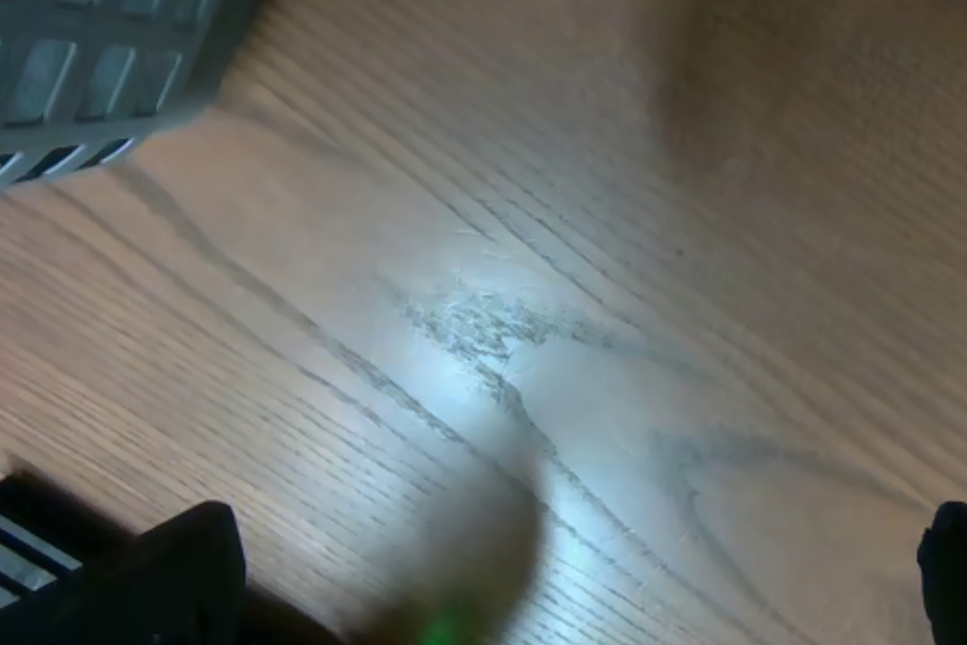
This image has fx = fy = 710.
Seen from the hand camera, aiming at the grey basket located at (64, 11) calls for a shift up.
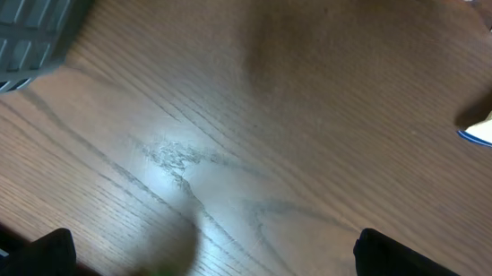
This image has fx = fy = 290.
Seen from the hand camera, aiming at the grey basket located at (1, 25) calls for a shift up.
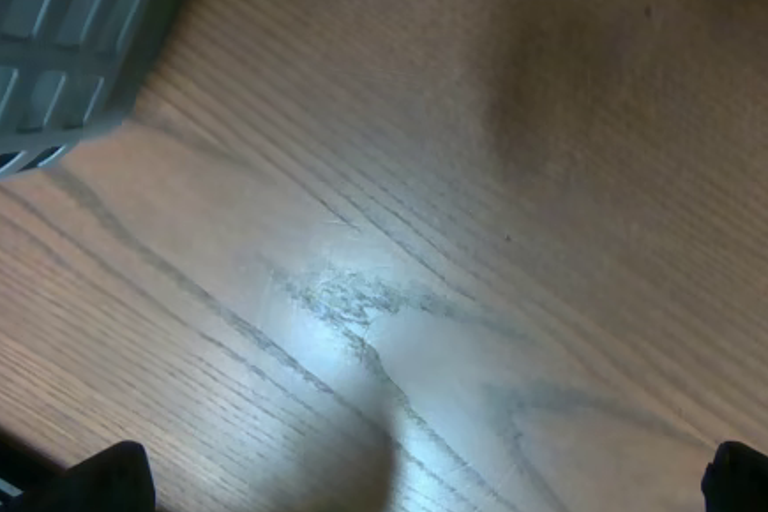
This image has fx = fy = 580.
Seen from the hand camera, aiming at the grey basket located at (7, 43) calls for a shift up.
